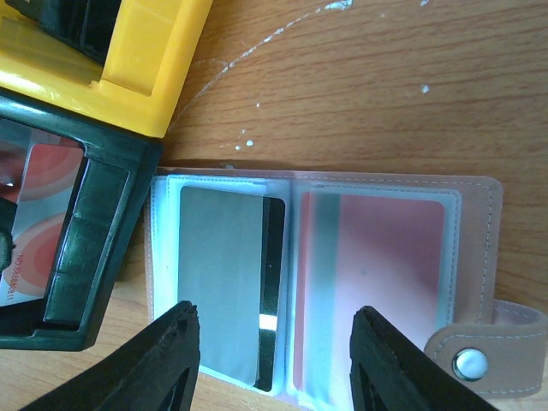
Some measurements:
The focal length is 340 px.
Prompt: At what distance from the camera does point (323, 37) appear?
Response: roughly 0.13 m

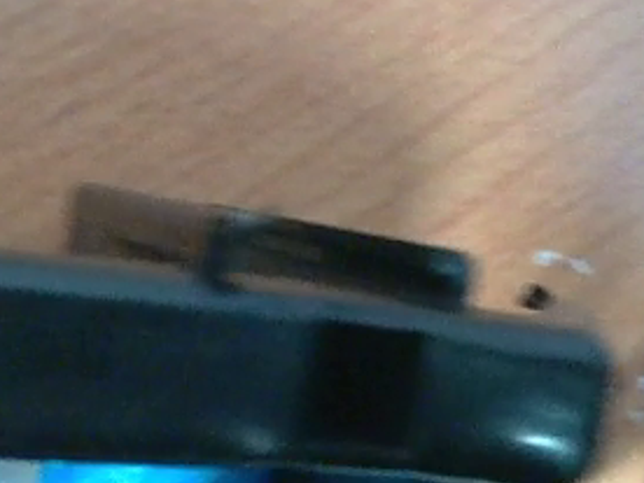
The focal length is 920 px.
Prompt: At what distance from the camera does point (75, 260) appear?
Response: roughly 0.04 m

